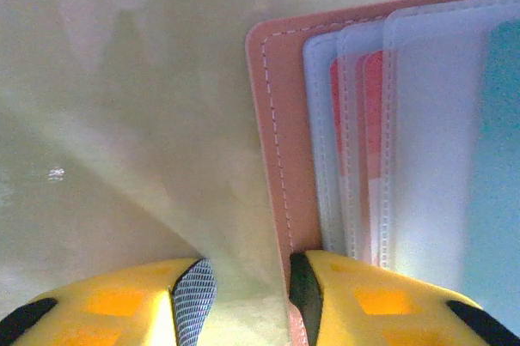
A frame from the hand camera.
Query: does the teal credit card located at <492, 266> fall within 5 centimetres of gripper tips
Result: No.
